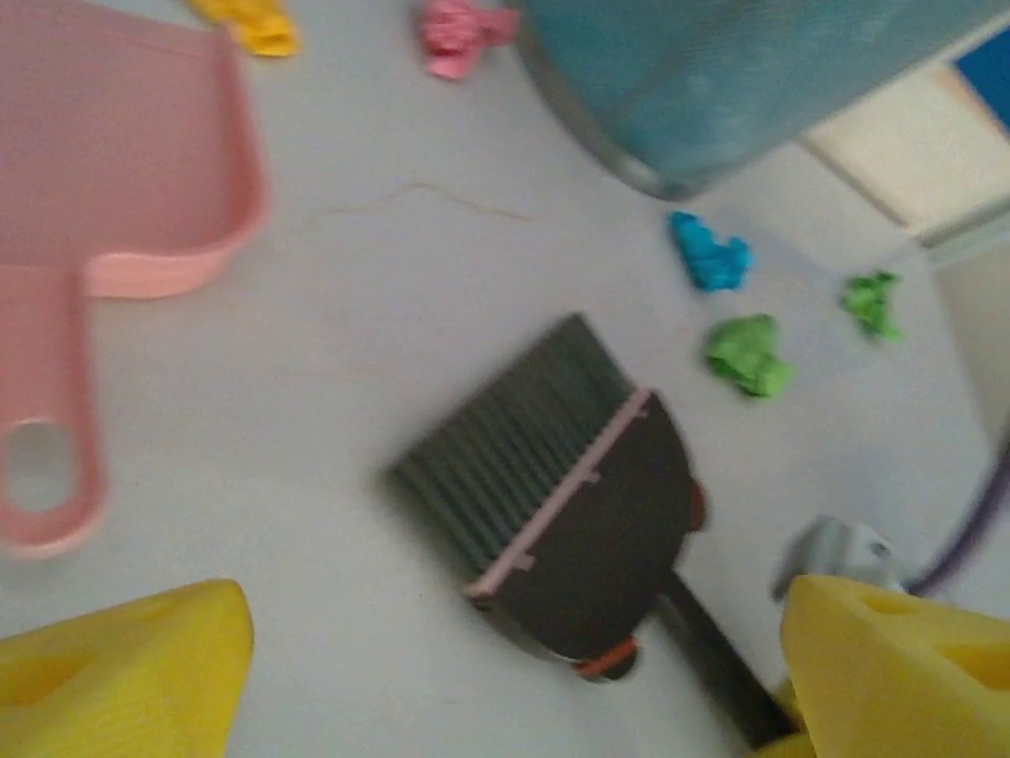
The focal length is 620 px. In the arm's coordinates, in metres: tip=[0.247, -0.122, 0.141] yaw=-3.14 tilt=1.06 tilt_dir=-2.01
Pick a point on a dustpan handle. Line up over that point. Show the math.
Dustpan handle: at (43, 324)
Where the gripper would land: (257, 649)
Error right in the image ≈ -0.076 m
Error up in the image ≈ 0.072 m
Image right, in the arm's axes = (cos(yaw), sin(yaw)) = (cos(-3.14), sin(-3.14)) = (-1.000, -0.002)
Image up, in the arm's axes = (-sin(yaw), cos(yaw)) = (0.002, -1.000)
Move = error right × image right + error up × image up = -0.076 × (-1.000, -0.002) + 0.072 × (0.002, -1.000) = (0.076, -0.072) m
New position = tip + move = (0.247, -0.122) + (0.076, -0.072) = (0.323, -0.194) m
Length of the move = √(0.076² + (-0.072)²) = 0.105 m
Lined up to begin with (within 0.02 m)? 0.105 ≥ 0.02, so no
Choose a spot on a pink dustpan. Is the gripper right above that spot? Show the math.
Pink dustpan: at (131, 172)
Where the gripper would land: (257, 649)
Error right in the image ≈ -0.070 m
Error up in the image ≈ 0.149 m
Image right, in the arm's axes = (cos(yaw), sin(yaw)) = (cos(-3.14), sin(-3.14)) = (-1.000, -0.002)
Image up, in the arm's axes = (-sin(yaw), cos(yaw)) = (0.002, -1.000)
Move = error right × image right + error up × image up = -0.070 × (-1.000, -0.002) + 0.149 × (0.002, -1.000) = (0.070, -0.149) m
New position = tip + move = (0.247, -0.122) + (0.070, -0.149) = (0.317, -0.271) m
Length of the move = √(0.070² + (-0.149)²) = 0.165 m
Lined up (within 0.02 m)? 0.165 ≥ 0.02, so no
